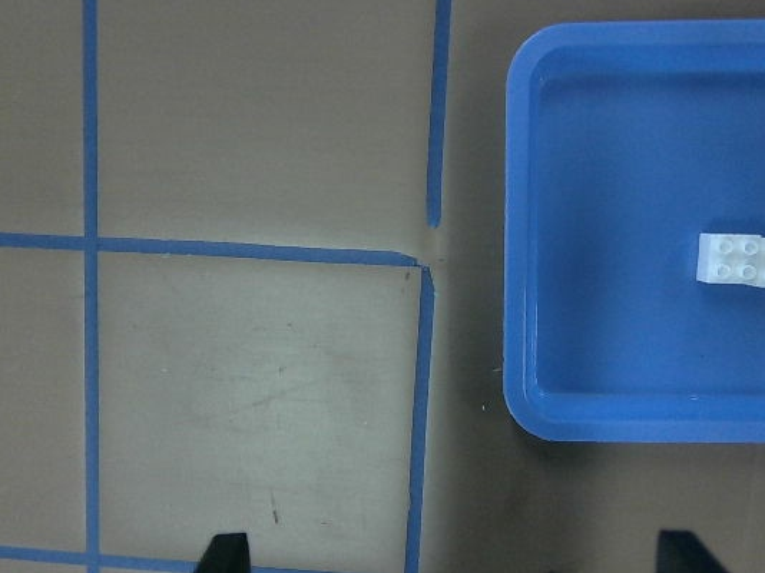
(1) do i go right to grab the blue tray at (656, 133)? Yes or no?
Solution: yes
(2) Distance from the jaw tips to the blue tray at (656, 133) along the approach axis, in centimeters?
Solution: 29.7 centimeters
